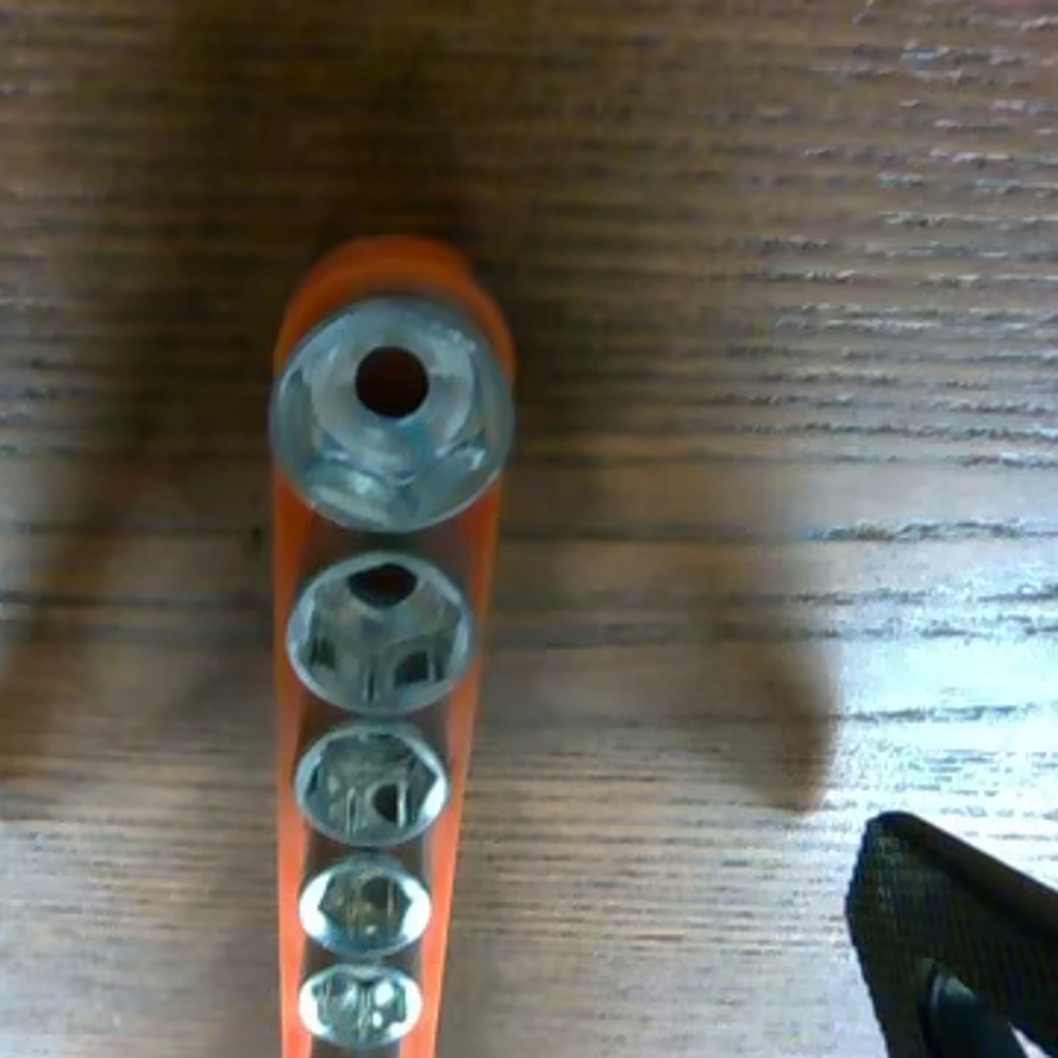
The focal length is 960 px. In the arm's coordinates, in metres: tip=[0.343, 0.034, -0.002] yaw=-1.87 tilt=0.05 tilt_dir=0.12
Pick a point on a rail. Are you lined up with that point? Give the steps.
Rail: at (298, 721)
Where the gripper would land: (399, 869)
Error right in the image ~ -0.008 m
Error up in the image ~ 0.025 m
Image right, in the arm's axes = (cos(yaw), sin(yaw)) = (cos(-1.87), sin(-1.87)) = (-0.295, -0.956)
Image up, in the arm's axes = (-sin(yaw), cos(yaw)) = (0.956, -0.295)
Move = error right * image right + error up * image up = -0.008 * (-0.295, -0.956) + 0.025 * (0.956, -0.295) = (0.026, 0.000) m
New position = tip + move = (0.343, 0.034) + (0.026, 0.000) = (0.369, 0.034) m
Length of the move = sqrt(0.026**2 + 0.000**2) = 0.026 m
Lined up (within 0.02 m)? 0.026 >= 0.02, so no
